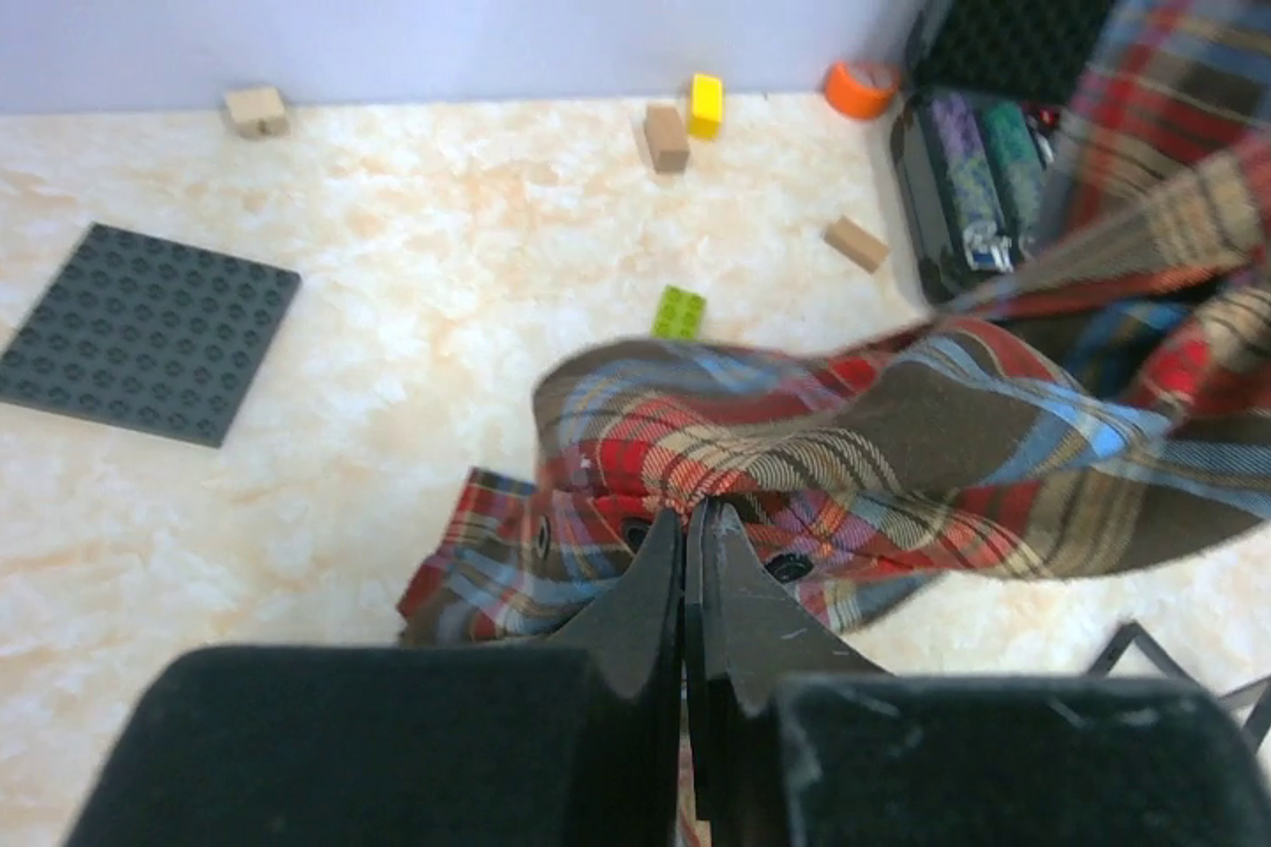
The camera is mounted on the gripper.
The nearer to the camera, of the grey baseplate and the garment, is the garment.
